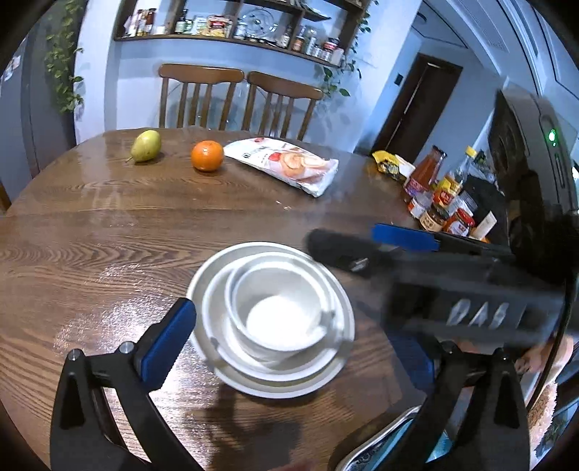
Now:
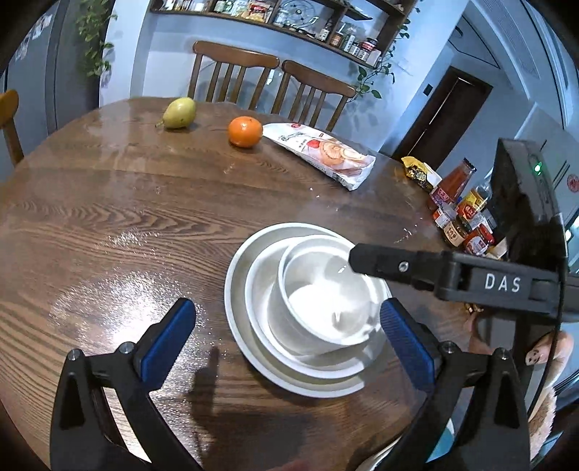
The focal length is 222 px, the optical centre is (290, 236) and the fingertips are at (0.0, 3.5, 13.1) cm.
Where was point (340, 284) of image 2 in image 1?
[293, 294]
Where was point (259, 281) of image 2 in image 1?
[213, 306]
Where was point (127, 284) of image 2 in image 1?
[114, 313]
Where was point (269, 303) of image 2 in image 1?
[229, 323]
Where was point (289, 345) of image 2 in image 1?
[256, 354]
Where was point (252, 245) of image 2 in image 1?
[208, 269]
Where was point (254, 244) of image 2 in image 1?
[210, 268]
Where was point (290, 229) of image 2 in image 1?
[242, 249]
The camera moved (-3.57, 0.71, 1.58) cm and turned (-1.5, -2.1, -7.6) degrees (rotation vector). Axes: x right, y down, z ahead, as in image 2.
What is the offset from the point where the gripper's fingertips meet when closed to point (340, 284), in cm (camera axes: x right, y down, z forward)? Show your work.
Same point in image 1: (293, 294)
Lens distortion: small
Without the rotation = (293, 294) rotated by (1.5, 2.1, 7.6) degrees = (294, 288)
Parallax in x = 294 - 340 = -46 px
Pixels from centre = 294 - 290 = 4 px
Depth = (focal length * move right - pixels from centre * move ahead) / parallax = (222 * (-3.57) - 4 * 1.58) / (-46) = (-792.54 - 6.32) / (-46) = -798.86 / (-46) = 17.4 cm
Right of the camera ~ 4.0 cm
Down from the camera ~ 3.9 cm
Offset = (right, down, depth) - fingertips = (4.0, 3.9, 17.4) - (0.0, 3.5, 13.1) = (4.0, 0.4, 4.3) cm
Between the fingers? no
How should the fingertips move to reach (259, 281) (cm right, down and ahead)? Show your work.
Same point in image 1: (213, 306)
Lens distortion: too large to triangulate
Depth ~ 15.2 cm
Right of the camera = (x - centre x) * depth / focal length = (259 - 290) * 15.2 / 222 = -2.1 cm
Down from the camera = (y - centre y) * depth / focal length = (281 - 236) * 15.2 / 222 = 3.1 cm
Offset = (right, down, depth) - fingertips = (-2.1, 3.1, 15.2) - (0.0, 3.5, 13.1) = (-2.1, -0.4, 2.1) cm
Between the fingers? no
